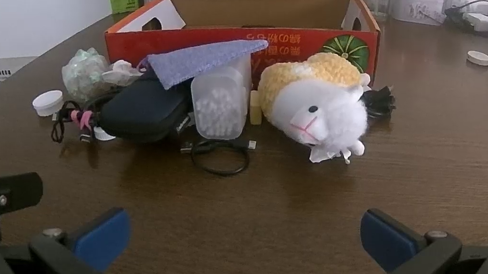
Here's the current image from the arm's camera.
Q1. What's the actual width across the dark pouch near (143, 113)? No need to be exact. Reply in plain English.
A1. 73 millimetres wide.

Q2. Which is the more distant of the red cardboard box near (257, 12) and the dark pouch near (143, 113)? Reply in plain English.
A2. My answer is the red cardboard box.

